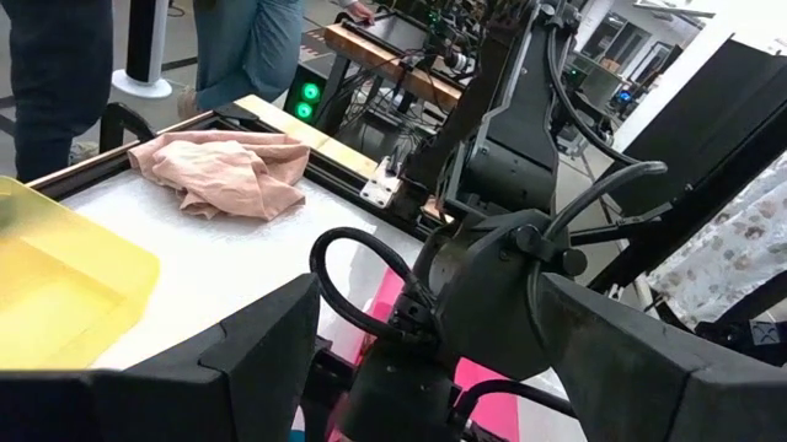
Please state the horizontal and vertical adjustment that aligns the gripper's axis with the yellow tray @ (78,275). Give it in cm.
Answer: left 33.4 cm, down 13.0 cm
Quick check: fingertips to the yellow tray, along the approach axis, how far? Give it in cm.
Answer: around 26.0 cm
